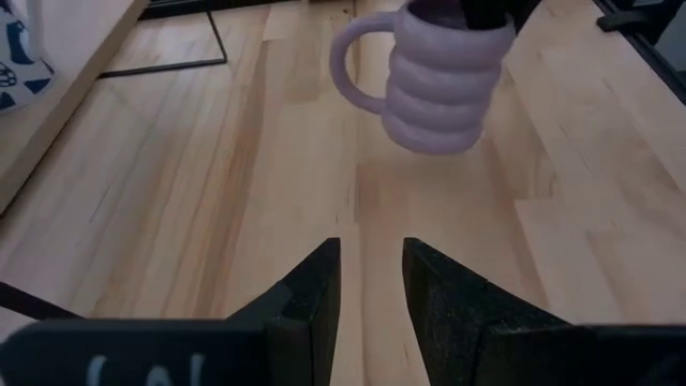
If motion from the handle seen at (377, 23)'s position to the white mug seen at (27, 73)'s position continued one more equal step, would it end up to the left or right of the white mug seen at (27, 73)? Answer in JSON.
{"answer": "left"}
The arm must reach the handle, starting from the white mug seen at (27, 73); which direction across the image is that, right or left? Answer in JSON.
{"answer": "right"}
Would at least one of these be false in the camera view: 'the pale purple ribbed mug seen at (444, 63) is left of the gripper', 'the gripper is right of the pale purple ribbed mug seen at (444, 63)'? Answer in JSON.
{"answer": "yes"}
